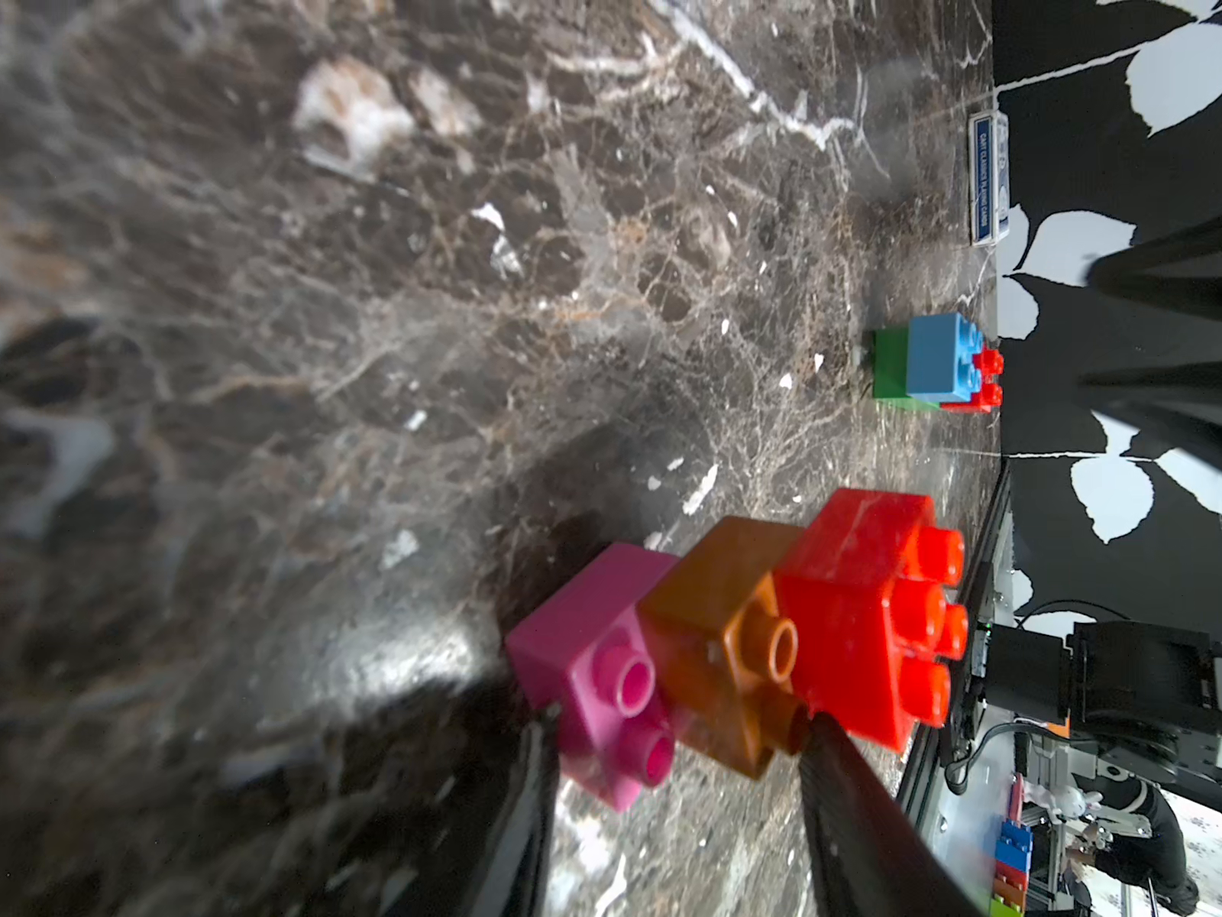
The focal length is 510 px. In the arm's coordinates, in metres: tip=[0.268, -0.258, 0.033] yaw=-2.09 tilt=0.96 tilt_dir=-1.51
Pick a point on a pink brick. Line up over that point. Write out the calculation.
Pink brick: at (576, 647)
Spot straight below the gripper: (668, 735)
Offset right in the picture ≈ -0.016 m
Offset up in the picture ≈ 0.018 m
Picture right, in the arm's axes = (cos(yaw), sin(yaw)) = (cos(-2.09), sin(-2.09)) = (-0.496, -0.868)
Picture up, in the arm's axes = (-sin(yaw), cos(yaw)) = (0.868, -0.496)
Move = offset right · picture right + offset up · picture up = -0.016 · (-0.496, -0.868) + 0.018 · (0.868, -0.496) = (0.024, 0.005) m
New position = tip + move = (0.268, -0.258) + (0.024, 0.005) = (0.292, -0.253) m
Length of the move = √(0.024² + 0.005²) = 0.025 m
Already lined up (within 0.02 m)? 0.025 ≥ 0.02, so no
